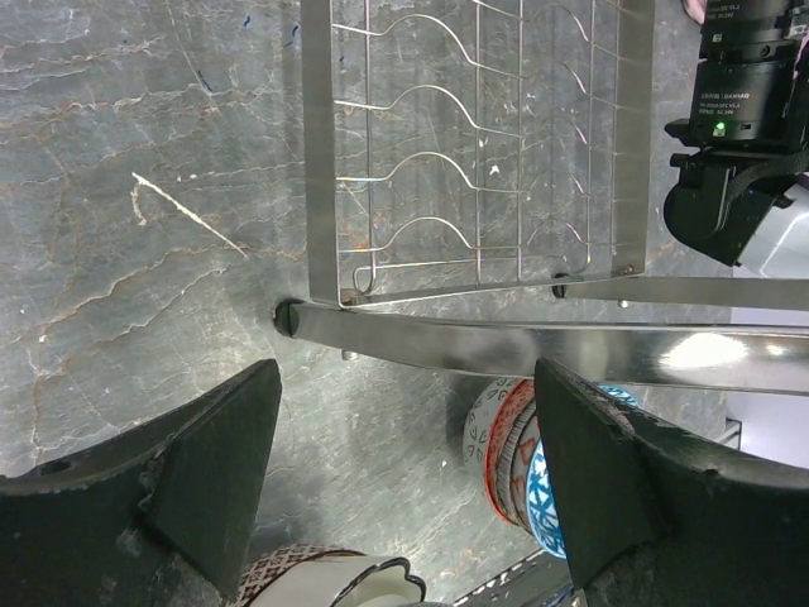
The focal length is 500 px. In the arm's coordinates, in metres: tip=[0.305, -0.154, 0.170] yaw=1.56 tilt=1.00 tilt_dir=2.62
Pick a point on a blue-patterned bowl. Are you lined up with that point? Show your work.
Blue-patterned bowl: at (540, 506)
Where the gripper would land, going straight down: (235, 324)
Gap right in the image: about 0.151 m
Gap up in the image: about -0.114 m
Image right, in the arm's axes = (cos(yaw), sin(yaw)) = (cos(1.56), sin(1.56)) = (0.011, 1.000)
Image up, in the arm's axes = (-sin(yaw), cos(yaw)) = (-1.000, 0.011)
Move = gap right * image right + gap up * image up = 0.151 * (0.011, 1.000) + (-0.114) * (-1.000, 0.011) = (0.116, 0.150) m
Goal = tip + move = (0.305, -0.154) + (0.116, 0.150) = (0.421, -0.004) m
Length of the move = sqrt(0.116^2 + 0.150^2) = 0.190 m
Lined up (within 0.02 m)? 0.190 >= 0.02, so no
